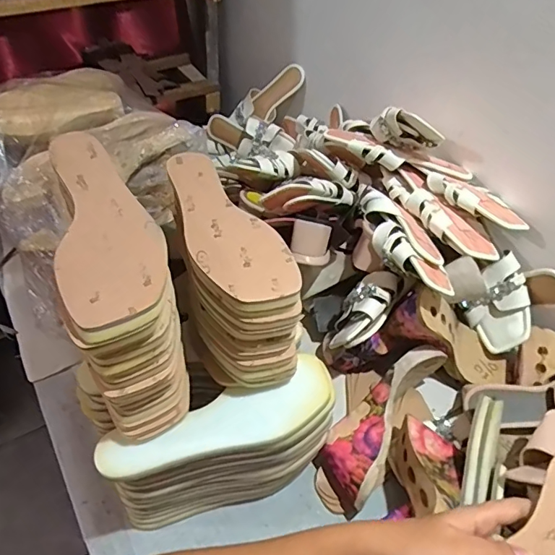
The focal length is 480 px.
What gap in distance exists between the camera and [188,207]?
487mm

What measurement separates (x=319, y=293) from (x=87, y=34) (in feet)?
3.360

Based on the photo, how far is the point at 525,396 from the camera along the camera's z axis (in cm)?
64.8

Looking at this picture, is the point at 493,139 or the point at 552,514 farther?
the point at 493,139

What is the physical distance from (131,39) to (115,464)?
4.217 feet

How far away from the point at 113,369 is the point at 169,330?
5.4 centimetres

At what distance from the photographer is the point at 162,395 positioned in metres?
0.448

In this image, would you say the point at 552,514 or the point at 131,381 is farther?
the point at 131,381

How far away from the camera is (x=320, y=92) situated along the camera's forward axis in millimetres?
1069

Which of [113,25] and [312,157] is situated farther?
[113,25]

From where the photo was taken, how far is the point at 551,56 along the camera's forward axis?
0.611 m

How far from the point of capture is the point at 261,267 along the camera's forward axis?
0.439m

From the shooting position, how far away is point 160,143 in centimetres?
65.7

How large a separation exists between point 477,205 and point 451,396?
0.284 metres

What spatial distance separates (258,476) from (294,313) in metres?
0.221

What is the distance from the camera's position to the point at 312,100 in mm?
1091

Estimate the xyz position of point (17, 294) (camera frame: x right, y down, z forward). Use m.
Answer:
(-0.441, 0.029, 0.818)

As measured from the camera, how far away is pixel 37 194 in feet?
2.165

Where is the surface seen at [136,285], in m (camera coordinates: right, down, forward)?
(-0.108, 0.006, 0.369)

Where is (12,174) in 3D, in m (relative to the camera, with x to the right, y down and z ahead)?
(-0.373, -0.145, 0.678)

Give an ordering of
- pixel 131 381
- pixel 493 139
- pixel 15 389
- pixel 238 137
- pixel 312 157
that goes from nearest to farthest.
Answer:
pixel 131 381 < pixel 493 139 < pixel 312 157 < pixel 238 137 < pixel 15 389

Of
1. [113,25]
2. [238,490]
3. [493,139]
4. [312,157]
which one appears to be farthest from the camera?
[113,25]

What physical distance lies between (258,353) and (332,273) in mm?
321
